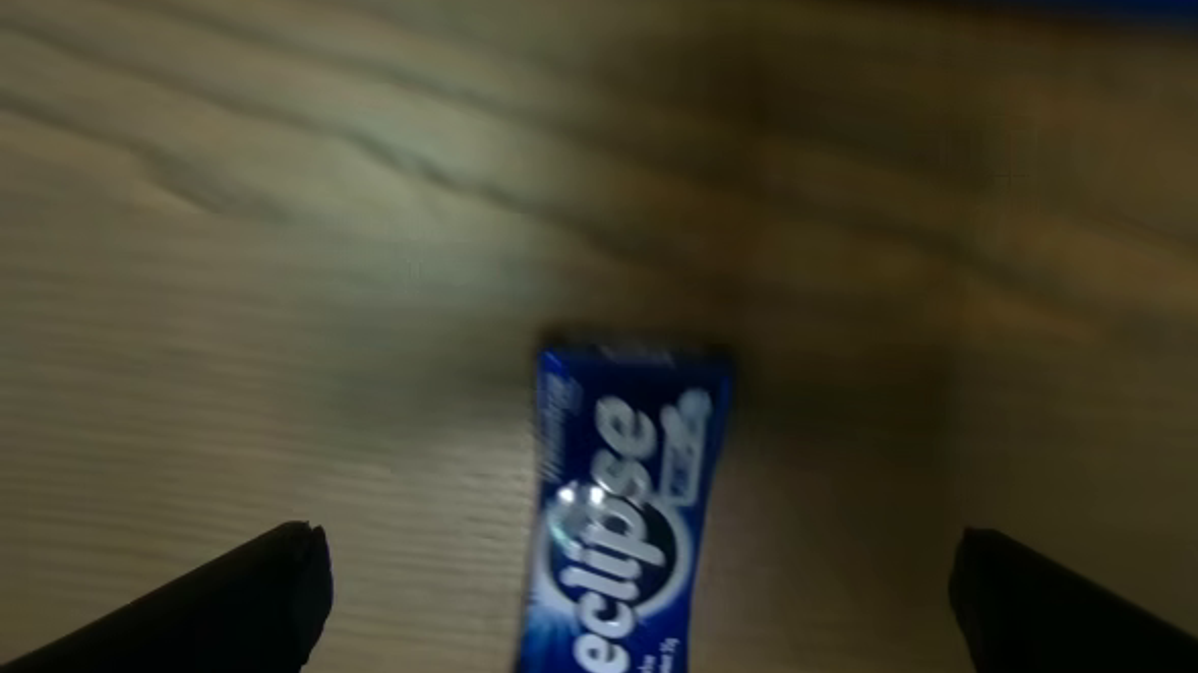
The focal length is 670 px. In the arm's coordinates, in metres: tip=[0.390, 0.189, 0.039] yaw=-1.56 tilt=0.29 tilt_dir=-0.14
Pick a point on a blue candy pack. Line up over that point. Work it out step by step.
Blue candy pack: at (619, 513)
Where the gripper would land: (645, 462)
Gap right in the image ≈ -0.004 m
Gap up in the image ≈ -0.010 m
Image right, in the arm's axes = (cos(yaw), sin(yaw)) = (cos(-1.56), sin(-1.56)) = (0.011, -1.000)
Image up, in the arm's axes = (-sin(yaw), cos(yaw)) = (1.000, 0.011)
Move = gap right * image right + gap up * image up = -0.004 * (0.011, -1.000) + (-0.010) * (1.000, 0.011) = (-0.010, 0.004) m
New position = tip + move = (0.390, 0.189) + (-0.010, 0.004) = (0.380, 0.193) m
Length of the move = sqrt((-0.010)^2 + 0.004^2) = 0.011 m
Already lined up (within 0.02 m)? 0.011 < 0.02, so yes
